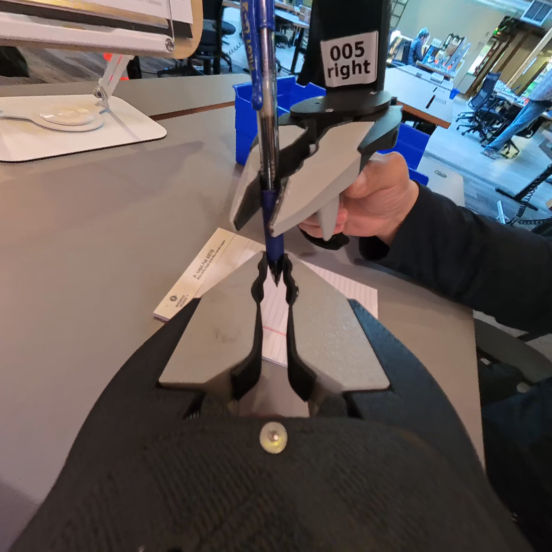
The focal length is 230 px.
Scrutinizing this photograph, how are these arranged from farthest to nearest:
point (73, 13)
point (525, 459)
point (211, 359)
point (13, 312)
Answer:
point (525, 459) → point (73, 13) → point (13, 312) → point (211, 359)

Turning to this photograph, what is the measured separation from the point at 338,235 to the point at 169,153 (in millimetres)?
300

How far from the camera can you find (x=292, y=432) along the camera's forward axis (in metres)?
0.05

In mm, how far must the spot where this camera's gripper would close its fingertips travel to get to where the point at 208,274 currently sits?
107

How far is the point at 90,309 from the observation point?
0.614 ft

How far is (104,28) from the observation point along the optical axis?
24.6 cm

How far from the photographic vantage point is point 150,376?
0.217 ft

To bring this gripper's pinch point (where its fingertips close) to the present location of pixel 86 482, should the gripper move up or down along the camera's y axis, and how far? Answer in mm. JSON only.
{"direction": "down", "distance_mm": 56}

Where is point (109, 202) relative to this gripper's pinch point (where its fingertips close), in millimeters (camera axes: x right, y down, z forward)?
(-190, -69, 111)

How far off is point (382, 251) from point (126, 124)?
44.1 cm

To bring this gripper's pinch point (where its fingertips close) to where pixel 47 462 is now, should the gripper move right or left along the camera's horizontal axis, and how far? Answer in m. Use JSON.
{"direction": "left", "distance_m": 0.128}

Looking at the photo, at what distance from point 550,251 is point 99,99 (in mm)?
683

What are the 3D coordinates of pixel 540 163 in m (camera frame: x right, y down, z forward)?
(4.994, -2.123, 4.380)

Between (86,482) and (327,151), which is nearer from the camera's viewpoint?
(86,482)

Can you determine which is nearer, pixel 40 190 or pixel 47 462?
pixel 47 462

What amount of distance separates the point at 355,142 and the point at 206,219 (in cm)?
20.6

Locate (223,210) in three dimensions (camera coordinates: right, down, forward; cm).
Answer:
(-6.9, -8.7, 30.5)

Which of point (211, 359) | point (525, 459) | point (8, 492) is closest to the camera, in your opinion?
point (211, 359)

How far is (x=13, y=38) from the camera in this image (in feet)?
0.66

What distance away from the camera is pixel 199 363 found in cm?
7.0

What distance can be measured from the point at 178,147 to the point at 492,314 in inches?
20.54

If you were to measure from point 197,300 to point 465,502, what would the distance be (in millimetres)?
89

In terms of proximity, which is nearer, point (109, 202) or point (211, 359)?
point (211, 359)

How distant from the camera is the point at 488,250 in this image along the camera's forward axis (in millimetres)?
264

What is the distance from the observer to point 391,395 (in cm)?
6.2

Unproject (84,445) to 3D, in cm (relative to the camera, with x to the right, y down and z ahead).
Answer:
(-4.3, 3.8, 5.2)

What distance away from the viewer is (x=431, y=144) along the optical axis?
3.83 m
